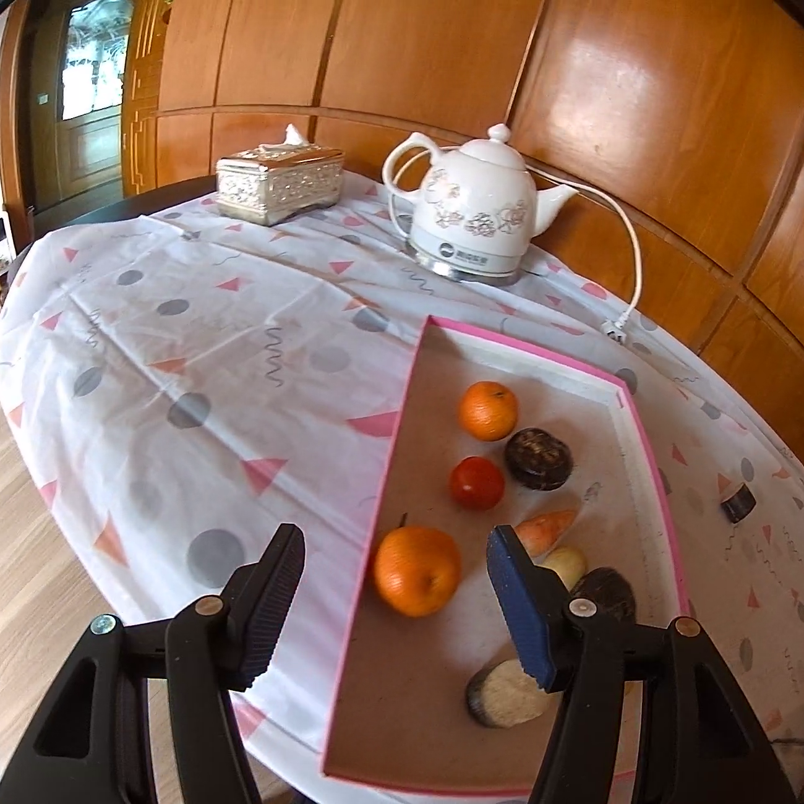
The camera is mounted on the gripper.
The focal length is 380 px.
1. Compute the position of the carrot relative to the camera in centimetres. Axis convention: x right, y down, z forward.
(7.9, 5.2, 18.3)
2. Estimate the camera-relative 3D coordinates of the white kettle. Units: centimetres. Axes: x right, y down, z forward.
(8.4, -23.4, 34.9)
